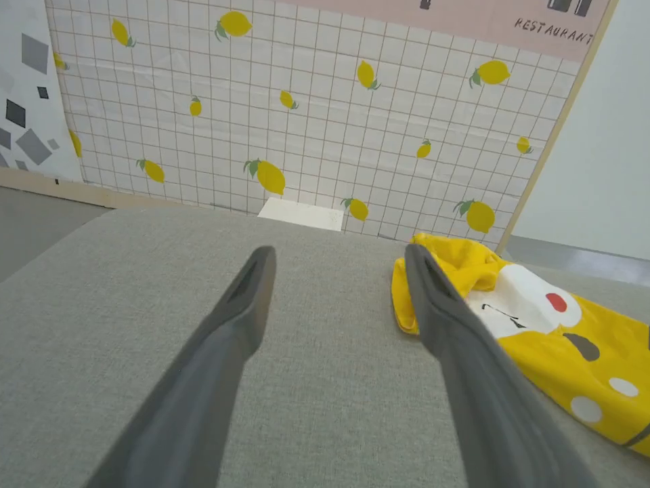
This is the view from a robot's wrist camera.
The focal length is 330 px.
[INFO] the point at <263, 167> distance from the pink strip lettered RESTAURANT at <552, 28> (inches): 28.8
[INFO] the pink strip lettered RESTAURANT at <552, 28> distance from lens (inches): 25.9
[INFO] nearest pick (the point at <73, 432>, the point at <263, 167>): point at <73, 432>
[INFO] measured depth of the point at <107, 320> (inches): 10.5
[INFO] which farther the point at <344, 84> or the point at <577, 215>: point at <577, 215>
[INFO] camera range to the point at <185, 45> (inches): 29.6
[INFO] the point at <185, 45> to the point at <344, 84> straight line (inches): 15.1
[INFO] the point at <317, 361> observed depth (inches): 10.0
